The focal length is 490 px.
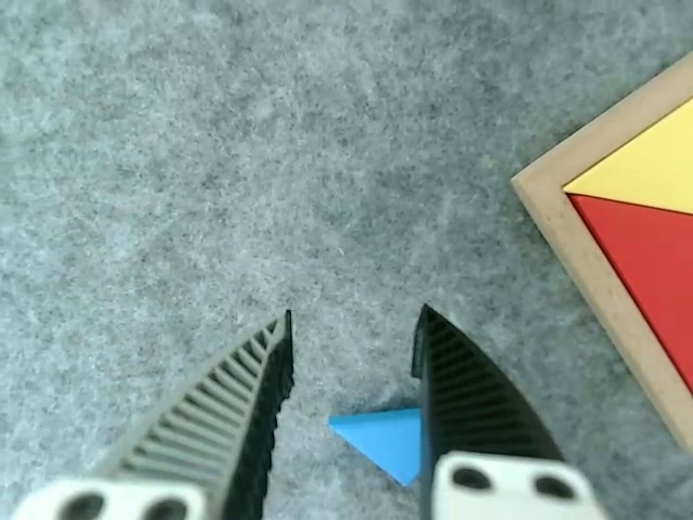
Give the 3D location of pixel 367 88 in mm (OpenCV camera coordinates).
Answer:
(7, -55, 156)

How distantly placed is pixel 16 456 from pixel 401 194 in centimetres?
16.1

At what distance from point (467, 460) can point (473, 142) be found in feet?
0.367

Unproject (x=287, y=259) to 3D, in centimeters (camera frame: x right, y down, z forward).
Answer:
(-1.9, -0.1, 16.3)

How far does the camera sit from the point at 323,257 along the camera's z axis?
163mm

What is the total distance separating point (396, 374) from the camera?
0.554 ft

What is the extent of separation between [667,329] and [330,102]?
0.430ft

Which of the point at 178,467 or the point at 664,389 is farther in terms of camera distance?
the point at 664,389

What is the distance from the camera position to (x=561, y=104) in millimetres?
158

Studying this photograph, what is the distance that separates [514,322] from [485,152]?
5.8 cm

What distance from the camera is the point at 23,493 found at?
6.76 inches

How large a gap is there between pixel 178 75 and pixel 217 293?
0.230 ft

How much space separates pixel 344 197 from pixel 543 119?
2.70 inches

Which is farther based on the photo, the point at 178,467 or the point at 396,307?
the point at 396,307

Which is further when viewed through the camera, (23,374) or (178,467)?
(23,374)

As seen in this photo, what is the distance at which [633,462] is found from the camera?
17.6 centimetres

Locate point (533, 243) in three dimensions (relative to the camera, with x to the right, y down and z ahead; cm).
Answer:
(6.3, -0.6, 16.4)

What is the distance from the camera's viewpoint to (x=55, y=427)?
16.9 cm

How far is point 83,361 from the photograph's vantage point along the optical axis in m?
0.166

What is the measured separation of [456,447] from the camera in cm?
7.8

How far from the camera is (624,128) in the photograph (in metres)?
0.150
